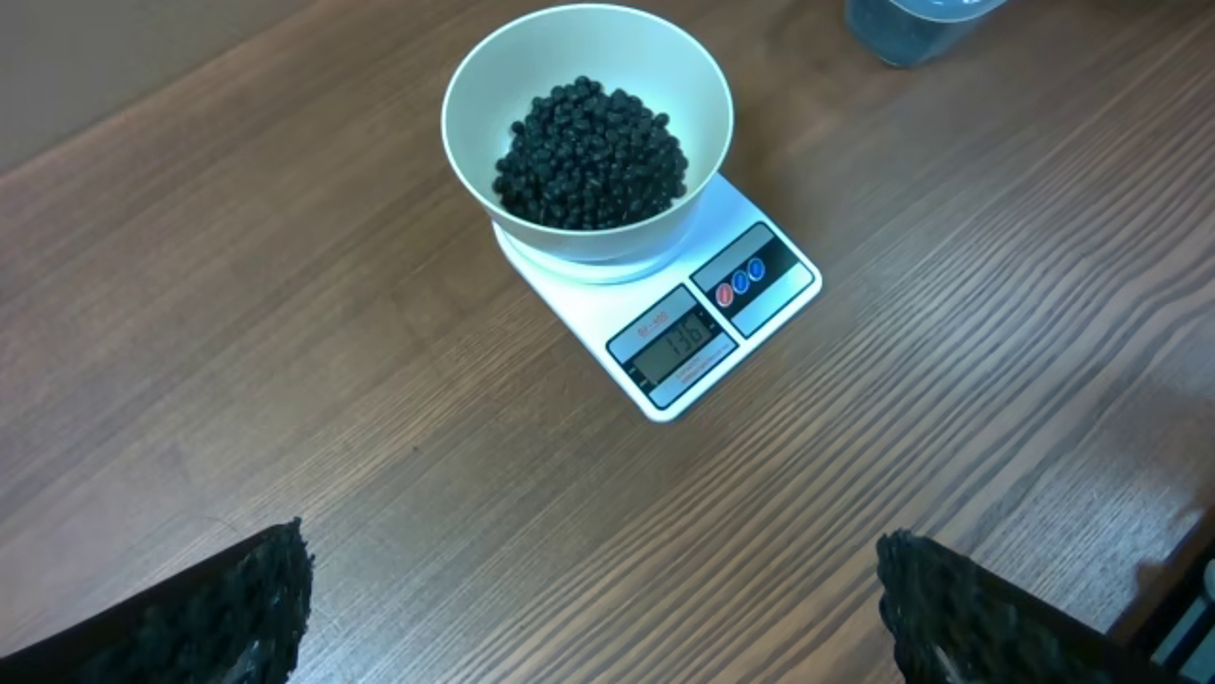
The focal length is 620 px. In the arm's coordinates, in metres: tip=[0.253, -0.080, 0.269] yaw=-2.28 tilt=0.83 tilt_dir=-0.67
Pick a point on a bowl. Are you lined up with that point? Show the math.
Bowl: at (610, 44)
Spot straight below the gripper: (627, 576)
Error right in the picture ≈ -0.008 m
Error up in the picture ≈ 0.319 m
Picture right, in the arm's axes = (cos(yaw), sin(yaw)) = (cos(-2.28), sin(-2.28)) = (-0.651, -0.759)
Picture up, in the arm's axes = (-sin(yaw), cos(yaw)) = (0.759, -0.651)
Move = error right × picture right + error up × picture up = -0.008 × (-0.651, -0.759) + 0.319 × (0.759, -0.651) = (0.247, -0.202) m
New position = tip + move = (0.253, -0.080) + (0.247, -0.202) = (0.500, -0.282) m
Length of the move = √(0.247² + (-0.202)²) = 0.319 m
Lined up (within 0.02 m)? 0.319 ≥ 0.02, so no
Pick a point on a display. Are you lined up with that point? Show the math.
Display: at (686, 335)
Spot straight below the gripper: (627, 576)
Error right in the picture ≈ 0.039 m
Error up in the picture ≈ 0.142 m
Picture right, in the arm's axes = (cos(yaw), sin(yaw)) = (cos(-2.28), sin(-2.28)) = (-0.651, -0.759)
Picture up, in the arm's axes = (-sin(yaw), cos(yaw)) = (0.759, -0.651)
Move = error right × picture right + error up × picture up = 0.039 × (-0.651, -0.759) + 0.142 × (0.759, -0.651) = (0.082, -0.122) m
New position = tip + move = (0.253, -0.080) + (0.082, -0.122) = (0.335, -0.202) m
Length of the move = √(0.082² + (-0.122)²) = 0.147 m
Lined up (within 0.02 m)? 0.147 ≥ 0.02, so no
